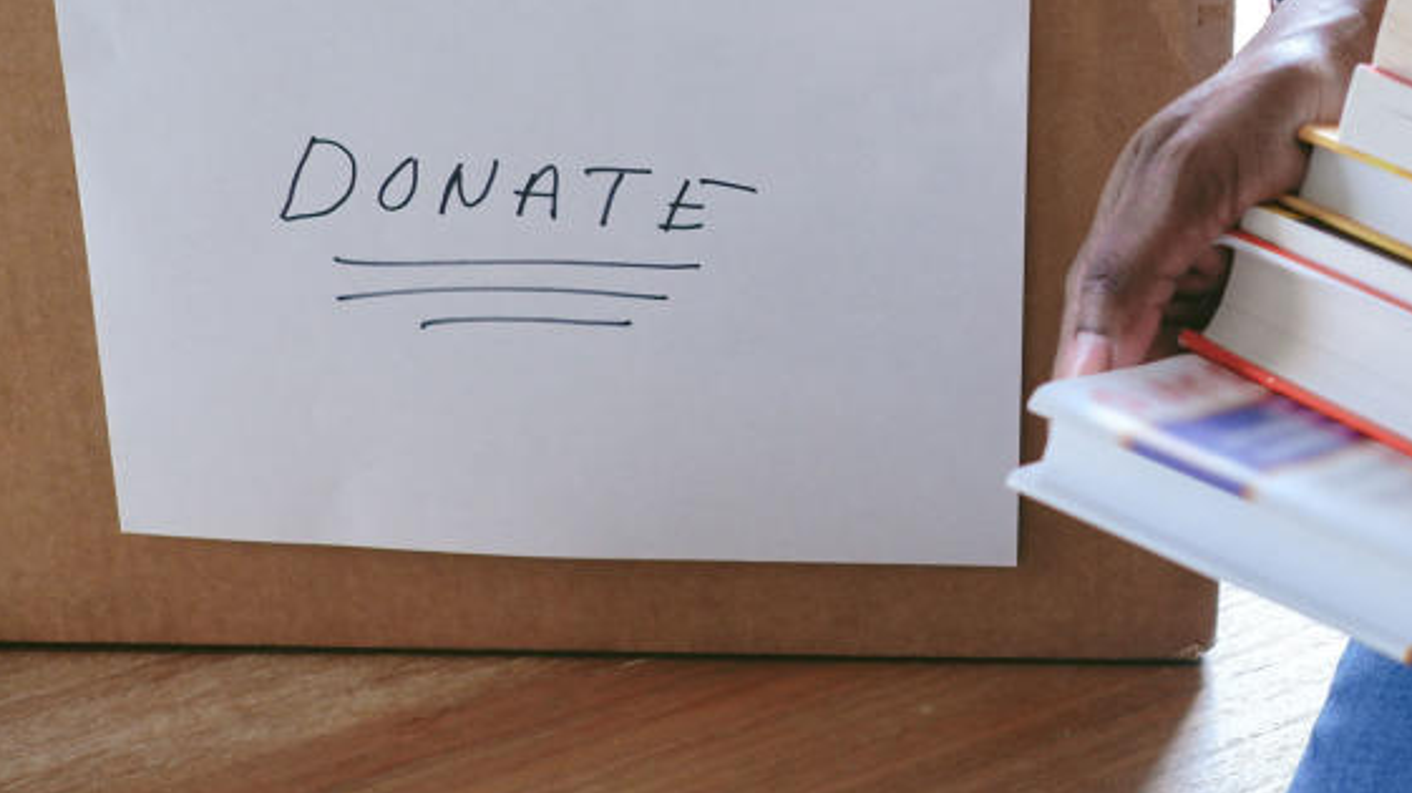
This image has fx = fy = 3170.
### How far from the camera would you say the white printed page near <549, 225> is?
91.0 cm.

